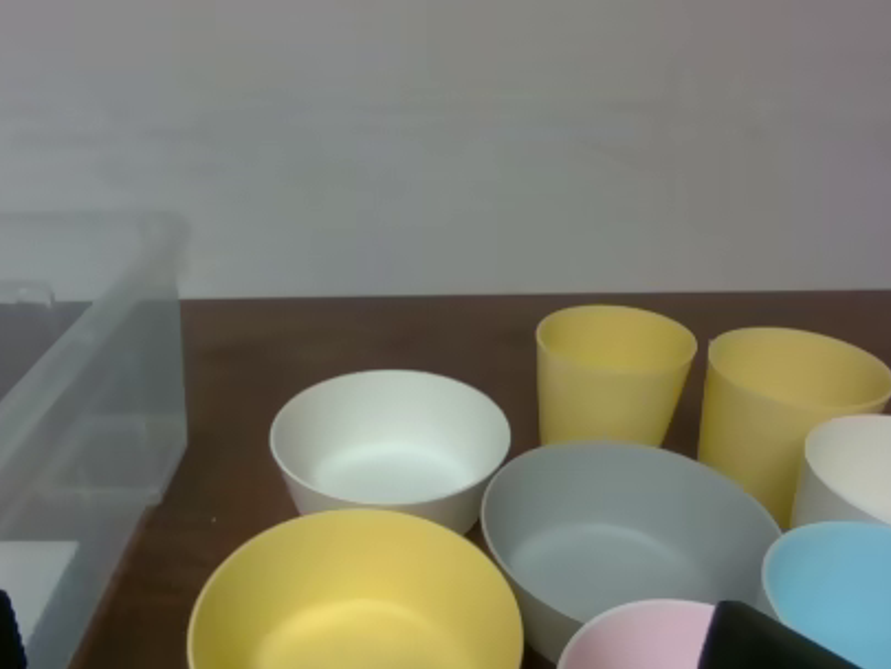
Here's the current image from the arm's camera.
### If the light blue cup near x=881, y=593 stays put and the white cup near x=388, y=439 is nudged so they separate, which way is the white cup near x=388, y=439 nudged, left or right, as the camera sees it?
left

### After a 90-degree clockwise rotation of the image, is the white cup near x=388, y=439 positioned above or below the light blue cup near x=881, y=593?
above

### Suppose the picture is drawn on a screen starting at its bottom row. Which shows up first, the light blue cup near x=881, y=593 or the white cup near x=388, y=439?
the light blue cup

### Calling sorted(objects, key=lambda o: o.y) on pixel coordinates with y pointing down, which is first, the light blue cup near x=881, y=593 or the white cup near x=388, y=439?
the white cup

